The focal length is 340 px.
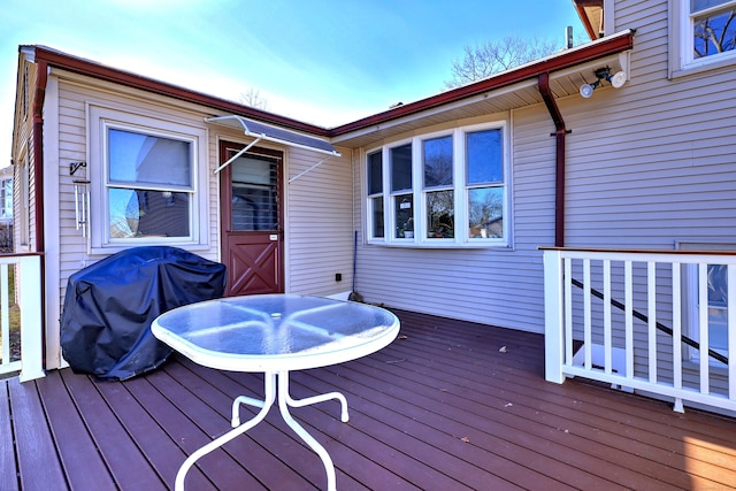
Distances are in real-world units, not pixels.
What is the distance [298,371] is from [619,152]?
12.2 ft

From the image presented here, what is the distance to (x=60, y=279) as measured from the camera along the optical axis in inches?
120

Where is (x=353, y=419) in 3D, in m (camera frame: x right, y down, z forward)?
(-0.09, 1.09, 2.13)

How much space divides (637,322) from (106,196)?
5350 millimetres

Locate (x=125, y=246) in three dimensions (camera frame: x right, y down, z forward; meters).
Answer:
(-2.44, 0.01, 3.44)

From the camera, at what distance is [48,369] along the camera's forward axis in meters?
2.98

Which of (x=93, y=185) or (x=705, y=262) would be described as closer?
(x=705, y=262)

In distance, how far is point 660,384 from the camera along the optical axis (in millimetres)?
2213

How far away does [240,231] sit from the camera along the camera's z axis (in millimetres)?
4426

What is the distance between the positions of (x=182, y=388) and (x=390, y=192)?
3.63 metres

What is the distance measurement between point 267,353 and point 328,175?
448 cm

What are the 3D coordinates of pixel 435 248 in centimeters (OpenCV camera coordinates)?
(93, 5, 469)

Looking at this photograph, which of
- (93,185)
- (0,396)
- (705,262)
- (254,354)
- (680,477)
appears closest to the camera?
(254,354)

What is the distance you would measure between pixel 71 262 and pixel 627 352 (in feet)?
15.1

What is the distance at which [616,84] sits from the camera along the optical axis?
319 cm

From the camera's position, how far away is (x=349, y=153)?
19.1ft

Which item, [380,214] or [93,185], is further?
[380,214]

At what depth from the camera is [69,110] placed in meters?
3.10

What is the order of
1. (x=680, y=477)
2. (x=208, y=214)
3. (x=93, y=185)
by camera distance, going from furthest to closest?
(x=208, y=214)
(x=93, y=185)
(x=680, y=477)

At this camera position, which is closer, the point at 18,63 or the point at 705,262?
the point at 705,262

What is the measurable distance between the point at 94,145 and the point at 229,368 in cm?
323

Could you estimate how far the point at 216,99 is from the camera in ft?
12.9

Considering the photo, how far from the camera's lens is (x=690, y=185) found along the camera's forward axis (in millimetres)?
3076
